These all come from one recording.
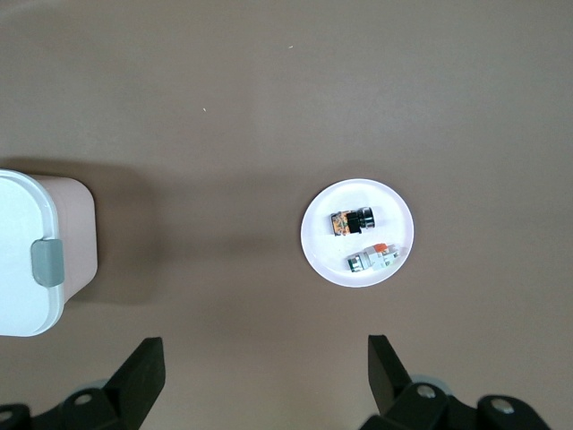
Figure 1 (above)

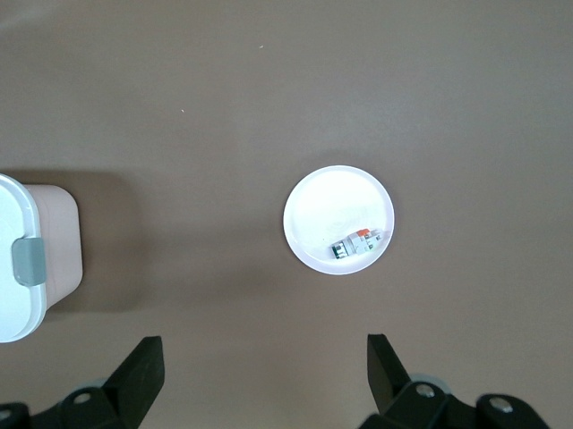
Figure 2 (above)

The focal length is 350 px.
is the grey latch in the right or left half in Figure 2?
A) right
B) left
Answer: B
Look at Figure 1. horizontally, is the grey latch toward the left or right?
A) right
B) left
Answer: B
